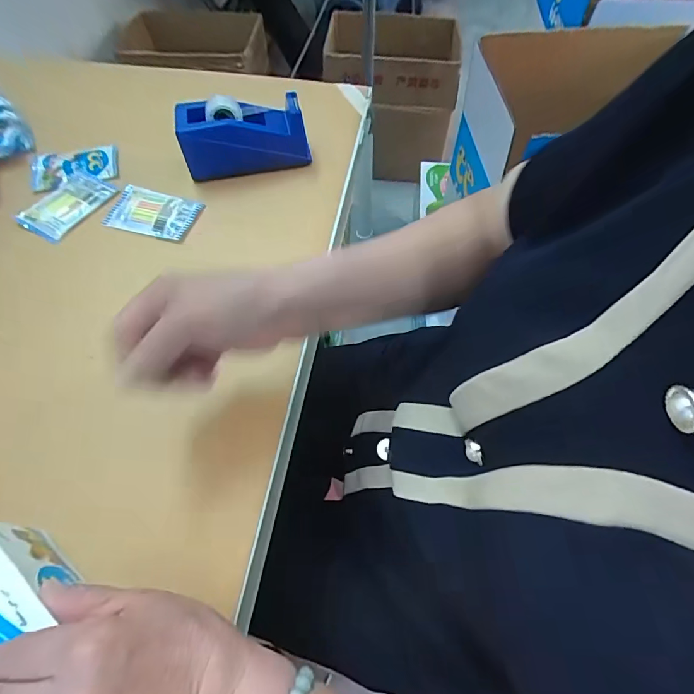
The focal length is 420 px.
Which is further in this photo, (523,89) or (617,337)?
(523,89)

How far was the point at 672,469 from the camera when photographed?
0.521 ft

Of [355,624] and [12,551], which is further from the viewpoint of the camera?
[355,624]

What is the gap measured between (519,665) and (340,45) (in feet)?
4.264

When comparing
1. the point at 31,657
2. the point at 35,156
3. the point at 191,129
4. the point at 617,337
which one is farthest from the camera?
the point at 35,156

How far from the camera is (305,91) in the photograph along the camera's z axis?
2.067ft

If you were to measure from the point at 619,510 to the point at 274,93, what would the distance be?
0.705 meters

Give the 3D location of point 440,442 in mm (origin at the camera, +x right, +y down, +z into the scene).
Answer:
(70, 71, 312)

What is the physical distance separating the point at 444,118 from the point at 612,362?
130.6cm

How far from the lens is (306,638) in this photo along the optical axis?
45.5 centimetres

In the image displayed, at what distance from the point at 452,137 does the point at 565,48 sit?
776 millimetres

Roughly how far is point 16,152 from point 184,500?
518 mm

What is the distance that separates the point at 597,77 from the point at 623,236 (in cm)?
59.0

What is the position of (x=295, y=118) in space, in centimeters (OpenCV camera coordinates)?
(-6.1, -27.0, 49.4)

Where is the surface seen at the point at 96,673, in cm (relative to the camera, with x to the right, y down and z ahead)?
(-12.0, 15.7, 20.0)

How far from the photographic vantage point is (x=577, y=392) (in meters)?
0.195

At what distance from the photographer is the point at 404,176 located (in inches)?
58.08

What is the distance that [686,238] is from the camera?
0.553 ft

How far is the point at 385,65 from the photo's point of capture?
1130 mm

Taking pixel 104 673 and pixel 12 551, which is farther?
pixel 12 551

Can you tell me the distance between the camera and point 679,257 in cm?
16.9

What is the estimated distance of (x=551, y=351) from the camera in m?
0.208

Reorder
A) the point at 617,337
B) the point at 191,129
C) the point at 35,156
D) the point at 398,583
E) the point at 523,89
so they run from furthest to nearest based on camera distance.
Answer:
the point at 523,89 → the point at 35,156 → the point at 191,129 → the point at 398,583 → the point at 617,337
